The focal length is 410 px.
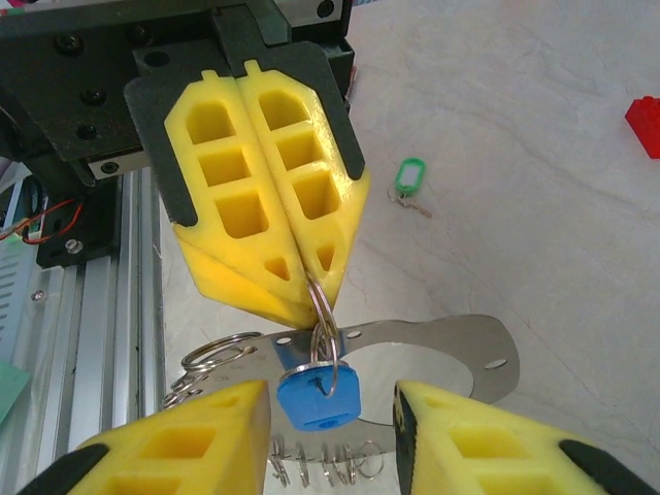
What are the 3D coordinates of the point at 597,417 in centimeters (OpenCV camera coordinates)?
(16.5, 10.2, 24.2)

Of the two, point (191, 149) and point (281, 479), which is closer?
point (191, 149)

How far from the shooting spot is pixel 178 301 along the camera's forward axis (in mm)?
321

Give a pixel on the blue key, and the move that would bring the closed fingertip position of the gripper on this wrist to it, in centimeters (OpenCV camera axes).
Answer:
[320,399], offset (-0.3, 0.3, 1.1)

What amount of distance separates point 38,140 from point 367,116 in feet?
0.999

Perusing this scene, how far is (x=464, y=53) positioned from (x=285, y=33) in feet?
1.513

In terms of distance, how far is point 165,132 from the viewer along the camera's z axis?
9.3 cm

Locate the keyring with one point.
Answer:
(211, 361)

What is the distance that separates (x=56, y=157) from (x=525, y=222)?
0.400 metres

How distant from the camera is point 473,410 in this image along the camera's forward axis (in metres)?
0.074

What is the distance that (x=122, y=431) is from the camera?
6.8cm

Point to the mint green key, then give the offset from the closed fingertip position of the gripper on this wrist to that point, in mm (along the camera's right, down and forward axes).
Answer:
[410, 177], offset (77, -100, 278)

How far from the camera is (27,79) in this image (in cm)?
9.9

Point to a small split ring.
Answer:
[322, 309]

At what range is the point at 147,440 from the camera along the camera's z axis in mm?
66

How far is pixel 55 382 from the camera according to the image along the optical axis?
11.44 inches

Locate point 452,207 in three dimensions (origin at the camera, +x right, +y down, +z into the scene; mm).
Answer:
(110, -36, 351)

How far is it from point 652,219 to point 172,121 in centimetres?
37.5

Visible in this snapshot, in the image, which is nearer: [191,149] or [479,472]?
[479,472]

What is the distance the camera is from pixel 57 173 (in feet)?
1.166

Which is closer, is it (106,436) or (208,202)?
(106,436)
